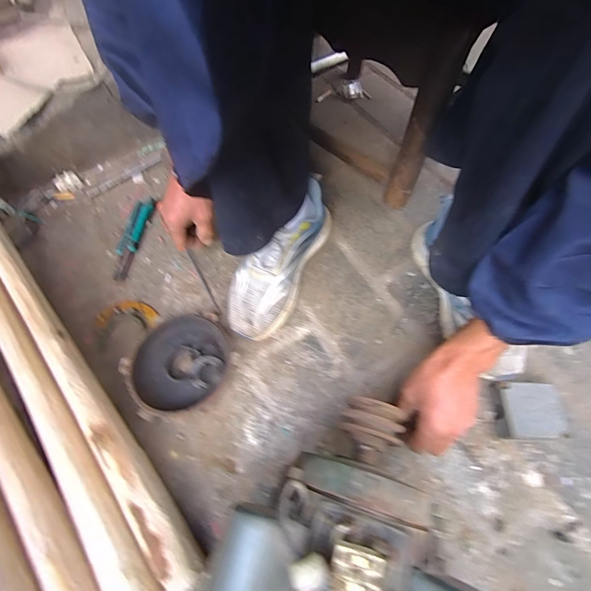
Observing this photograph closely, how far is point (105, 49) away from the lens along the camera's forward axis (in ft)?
1.228

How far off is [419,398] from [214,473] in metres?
0.286

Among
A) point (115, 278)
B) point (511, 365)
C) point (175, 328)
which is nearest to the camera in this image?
point (511, 365)

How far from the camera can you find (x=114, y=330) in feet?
1.727

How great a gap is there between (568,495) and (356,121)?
2.548 ft

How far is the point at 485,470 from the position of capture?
0.424 metres

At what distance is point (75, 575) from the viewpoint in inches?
13.87

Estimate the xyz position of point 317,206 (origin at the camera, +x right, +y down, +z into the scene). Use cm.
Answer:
(3.4, -14.0, 51.0)

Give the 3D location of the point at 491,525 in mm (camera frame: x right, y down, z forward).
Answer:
(241, 282, 395)

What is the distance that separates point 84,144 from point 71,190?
10.1 cm

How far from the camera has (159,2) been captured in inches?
7.50

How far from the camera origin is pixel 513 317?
31.3 centimetres

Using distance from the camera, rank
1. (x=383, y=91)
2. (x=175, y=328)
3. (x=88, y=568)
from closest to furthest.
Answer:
1. (x=88, y=568)
2. (x=175, y=328)
3. (x=383, y=91)

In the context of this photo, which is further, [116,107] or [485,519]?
[116,107]

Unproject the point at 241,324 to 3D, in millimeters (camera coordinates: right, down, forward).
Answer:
(-83, 44, 489)

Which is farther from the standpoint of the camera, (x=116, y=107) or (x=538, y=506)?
(x=116, y=107)

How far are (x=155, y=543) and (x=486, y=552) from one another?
386 millimetres

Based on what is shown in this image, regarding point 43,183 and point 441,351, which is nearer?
point 441,351

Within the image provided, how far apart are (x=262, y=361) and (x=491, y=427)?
0.335m

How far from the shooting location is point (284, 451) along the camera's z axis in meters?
0.441

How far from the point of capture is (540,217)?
11.09 inches

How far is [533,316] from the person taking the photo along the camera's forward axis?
0.300 metres

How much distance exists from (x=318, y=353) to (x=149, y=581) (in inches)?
13.18
